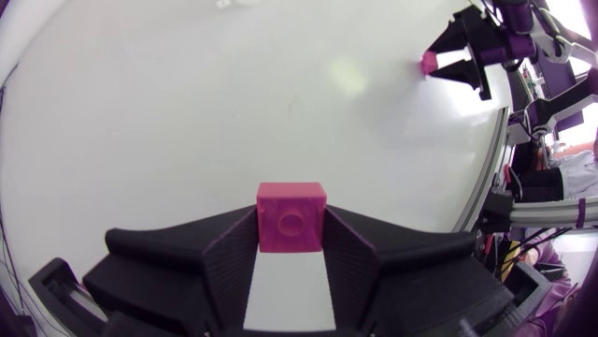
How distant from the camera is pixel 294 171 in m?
0.225

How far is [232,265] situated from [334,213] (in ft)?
0.151

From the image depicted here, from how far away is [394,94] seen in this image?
0.272 m

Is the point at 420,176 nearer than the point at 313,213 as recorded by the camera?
No

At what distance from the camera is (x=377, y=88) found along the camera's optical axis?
265mm

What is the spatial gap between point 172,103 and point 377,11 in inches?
14.26

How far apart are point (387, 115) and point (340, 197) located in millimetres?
129

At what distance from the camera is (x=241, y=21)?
0.238m

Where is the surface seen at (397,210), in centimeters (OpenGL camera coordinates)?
(14.1, -7.6, -24.6)

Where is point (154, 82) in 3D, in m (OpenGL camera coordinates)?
(-0.160, 0.083, -0.204)

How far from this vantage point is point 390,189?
248mm

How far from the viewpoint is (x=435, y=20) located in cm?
35.2

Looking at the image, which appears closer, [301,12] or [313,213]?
[313,213]

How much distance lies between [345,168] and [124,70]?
0.306m

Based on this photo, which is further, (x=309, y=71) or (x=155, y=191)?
(x=309, y=71)

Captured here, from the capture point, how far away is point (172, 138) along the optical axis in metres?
0.202

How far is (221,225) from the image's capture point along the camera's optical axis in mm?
67

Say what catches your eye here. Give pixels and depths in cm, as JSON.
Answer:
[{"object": "red brick", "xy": [291, 217], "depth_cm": 9.5}]
